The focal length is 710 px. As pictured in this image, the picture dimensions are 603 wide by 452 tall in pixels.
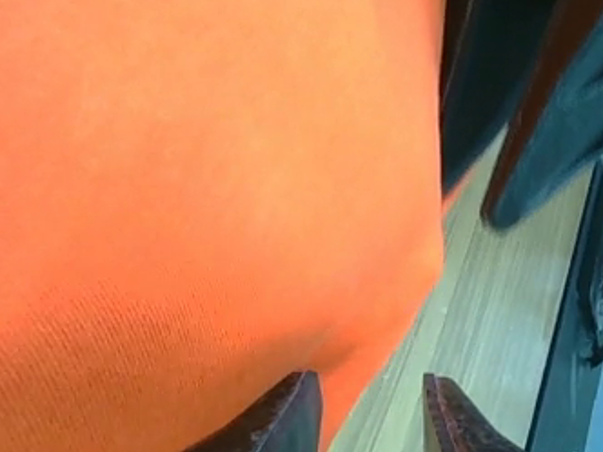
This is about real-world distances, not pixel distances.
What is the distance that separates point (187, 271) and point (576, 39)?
0.332ft

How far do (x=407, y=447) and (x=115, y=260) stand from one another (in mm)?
129

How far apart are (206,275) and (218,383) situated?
20 millimetres

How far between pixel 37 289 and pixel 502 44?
4.93 inches

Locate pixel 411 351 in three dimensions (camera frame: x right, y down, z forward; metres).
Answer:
(0.033, 0.037, 0.208)

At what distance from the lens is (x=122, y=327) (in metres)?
0.113

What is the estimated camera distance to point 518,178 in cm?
17.3

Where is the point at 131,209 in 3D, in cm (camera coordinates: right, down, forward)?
(-2.6, -0.2, 11.4)

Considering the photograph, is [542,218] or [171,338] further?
[542,218]

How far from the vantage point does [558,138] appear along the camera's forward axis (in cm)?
17.1

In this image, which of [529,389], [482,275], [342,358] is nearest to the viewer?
[342,358]

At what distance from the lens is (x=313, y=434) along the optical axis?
142 mm

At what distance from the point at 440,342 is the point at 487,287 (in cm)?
5.0

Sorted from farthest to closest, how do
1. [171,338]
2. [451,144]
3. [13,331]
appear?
[451,144]
[171,338]
[13,331]

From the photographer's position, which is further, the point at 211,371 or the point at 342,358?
the point at 342,358

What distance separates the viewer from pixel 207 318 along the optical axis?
0.406ft

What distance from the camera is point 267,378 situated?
0.140 meters

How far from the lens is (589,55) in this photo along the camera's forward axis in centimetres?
15.9

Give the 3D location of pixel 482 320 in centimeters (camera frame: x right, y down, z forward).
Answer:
(6.8, 3.6, 26.2)

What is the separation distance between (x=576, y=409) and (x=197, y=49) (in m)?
0.391

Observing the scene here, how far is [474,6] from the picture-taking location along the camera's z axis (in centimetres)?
17.4

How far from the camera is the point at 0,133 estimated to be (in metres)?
0.098
